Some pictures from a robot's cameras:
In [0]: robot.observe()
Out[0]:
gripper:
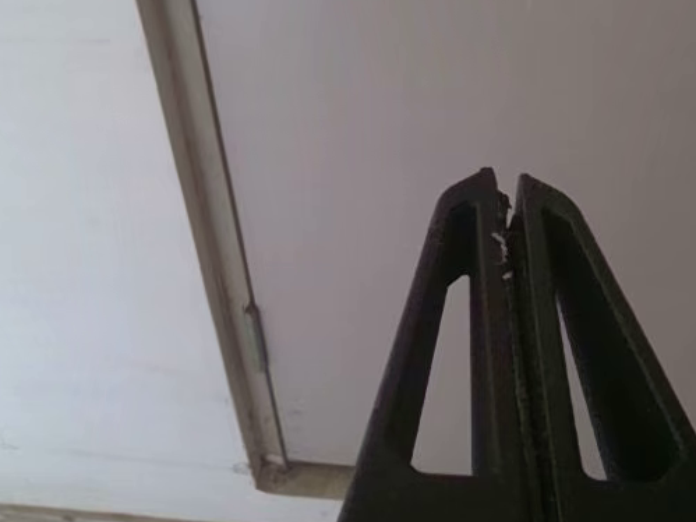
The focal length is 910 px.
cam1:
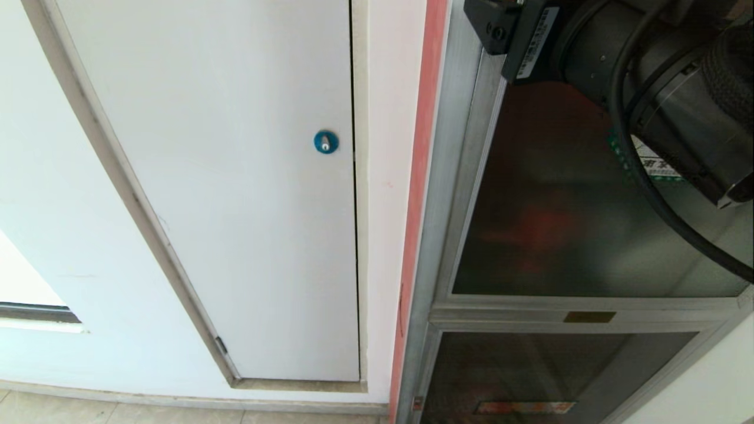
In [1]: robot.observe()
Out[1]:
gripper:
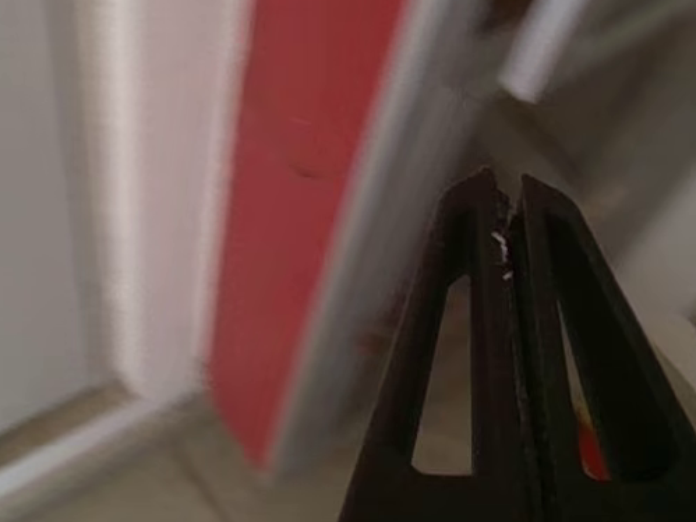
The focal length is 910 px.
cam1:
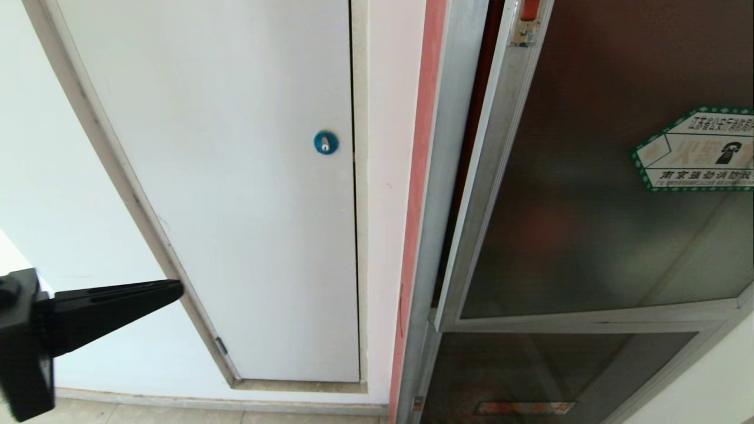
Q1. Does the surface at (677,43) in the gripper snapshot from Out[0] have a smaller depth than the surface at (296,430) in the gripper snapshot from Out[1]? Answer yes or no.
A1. yes

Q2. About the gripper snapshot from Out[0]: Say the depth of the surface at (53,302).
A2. 1009 millimeters

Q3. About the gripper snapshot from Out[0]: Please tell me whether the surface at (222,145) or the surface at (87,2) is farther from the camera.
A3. the surface at (222,145)

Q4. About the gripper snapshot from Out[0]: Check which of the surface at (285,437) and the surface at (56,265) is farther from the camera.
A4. the surface at (285,437)

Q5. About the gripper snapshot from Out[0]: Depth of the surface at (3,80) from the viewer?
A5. 817 millimeters

